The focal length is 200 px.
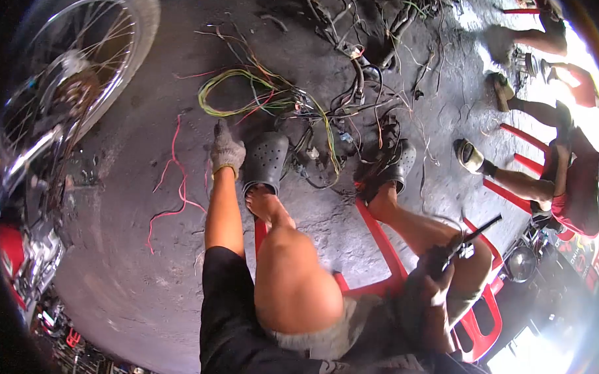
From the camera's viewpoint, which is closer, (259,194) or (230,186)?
(230,186)

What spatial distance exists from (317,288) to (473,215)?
135.1 cm

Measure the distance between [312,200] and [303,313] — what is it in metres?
0.534

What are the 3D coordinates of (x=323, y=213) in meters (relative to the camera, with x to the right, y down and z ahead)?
(0.088, 0.098, 0.742)

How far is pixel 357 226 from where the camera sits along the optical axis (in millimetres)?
796

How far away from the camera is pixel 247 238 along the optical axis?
2.405ft

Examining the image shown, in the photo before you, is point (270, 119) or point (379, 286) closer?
point (379, 286)

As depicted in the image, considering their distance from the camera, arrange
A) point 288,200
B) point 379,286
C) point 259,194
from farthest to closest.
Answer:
point 288,200
point 259,194
point 379,286

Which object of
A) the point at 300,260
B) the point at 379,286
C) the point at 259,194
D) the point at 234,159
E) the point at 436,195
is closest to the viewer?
the point at 300,260

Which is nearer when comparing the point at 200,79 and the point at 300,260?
the point at 300,260

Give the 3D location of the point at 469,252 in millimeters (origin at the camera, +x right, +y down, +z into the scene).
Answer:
(278, 107, 230)

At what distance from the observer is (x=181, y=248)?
0.733 m

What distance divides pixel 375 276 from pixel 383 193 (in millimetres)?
582

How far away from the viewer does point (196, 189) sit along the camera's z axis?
0.619 m

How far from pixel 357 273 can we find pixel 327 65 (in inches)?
36.48

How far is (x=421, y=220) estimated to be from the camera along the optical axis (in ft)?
1.536

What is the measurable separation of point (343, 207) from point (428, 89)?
56.9 cm

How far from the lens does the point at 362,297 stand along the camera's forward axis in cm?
35.6

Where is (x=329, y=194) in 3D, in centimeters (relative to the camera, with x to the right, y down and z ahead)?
(10.6, 2.5, 70.6)

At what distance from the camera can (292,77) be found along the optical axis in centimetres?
53.3

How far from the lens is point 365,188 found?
0.704 meters

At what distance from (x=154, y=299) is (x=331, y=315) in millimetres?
1350

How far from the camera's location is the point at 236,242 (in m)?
0.338
